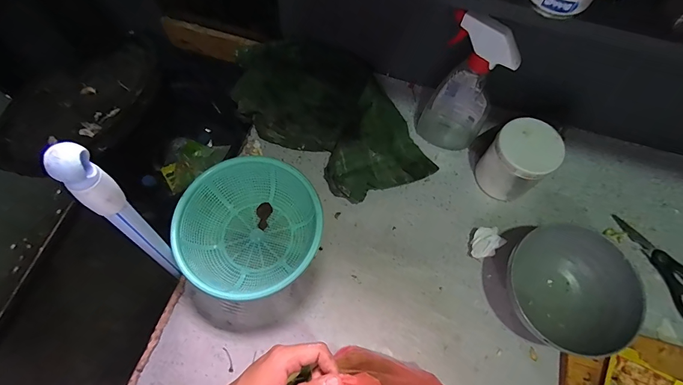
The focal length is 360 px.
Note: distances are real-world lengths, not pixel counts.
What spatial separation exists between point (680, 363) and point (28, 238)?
1.676 meters

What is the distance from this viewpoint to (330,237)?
54.5 cm

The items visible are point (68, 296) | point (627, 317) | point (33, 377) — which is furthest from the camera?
point (68, 296)

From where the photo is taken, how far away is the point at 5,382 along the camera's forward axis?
3.696 feet

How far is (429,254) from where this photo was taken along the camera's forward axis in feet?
1.771

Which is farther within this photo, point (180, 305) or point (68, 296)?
point (68, 296)

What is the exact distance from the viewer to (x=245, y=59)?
675 mm

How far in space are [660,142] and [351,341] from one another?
2.133 feet

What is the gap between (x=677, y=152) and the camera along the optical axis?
2.109ft

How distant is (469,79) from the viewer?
54.6 cm

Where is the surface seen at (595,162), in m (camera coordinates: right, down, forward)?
(0.422, -0.049, 0.602)

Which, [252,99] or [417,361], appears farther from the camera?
[252,99]

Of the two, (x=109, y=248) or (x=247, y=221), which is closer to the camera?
(x=247, y=221)

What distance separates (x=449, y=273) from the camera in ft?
1.742

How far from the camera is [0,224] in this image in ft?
3.708

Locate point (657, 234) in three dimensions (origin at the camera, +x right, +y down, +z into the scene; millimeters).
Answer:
(492, 65, 564)

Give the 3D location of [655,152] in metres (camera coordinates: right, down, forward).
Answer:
(0.533, -0.068, 0.614)

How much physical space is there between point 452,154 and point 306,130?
9.75 inches

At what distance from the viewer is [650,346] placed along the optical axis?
0.484 metres

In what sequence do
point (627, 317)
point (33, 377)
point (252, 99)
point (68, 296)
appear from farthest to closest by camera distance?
1. point (68, 296)
2. point (33, 377)
3. point (252, 99)
4. point (627, 317)

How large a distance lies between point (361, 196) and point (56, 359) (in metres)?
1.269

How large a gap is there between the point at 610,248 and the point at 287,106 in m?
0.519

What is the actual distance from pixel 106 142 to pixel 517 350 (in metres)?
0.721
